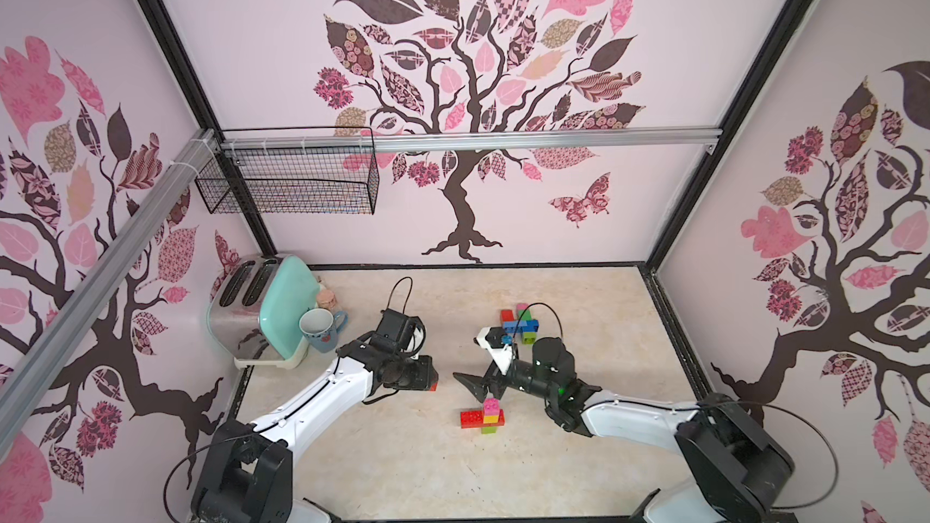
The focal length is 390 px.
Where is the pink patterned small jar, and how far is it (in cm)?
(326, 299), 101.5 cm
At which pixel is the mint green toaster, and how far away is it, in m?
(277, 290), 0.927 m
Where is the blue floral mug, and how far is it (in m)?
(319, 324), 1.005 m
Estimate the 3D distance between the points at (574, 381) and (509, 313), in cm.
41.1
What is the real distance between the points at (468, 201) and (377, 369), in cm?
66.5
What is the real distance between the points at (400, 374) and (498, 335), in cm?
19.1
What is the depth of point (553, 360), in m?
0.64
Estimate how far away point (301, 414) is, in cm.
48.8
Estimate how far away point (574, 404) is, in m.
0.67
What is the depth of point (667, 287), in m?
1.24
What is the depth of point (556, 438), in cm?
89.4
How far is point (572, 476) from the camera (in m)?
0.84
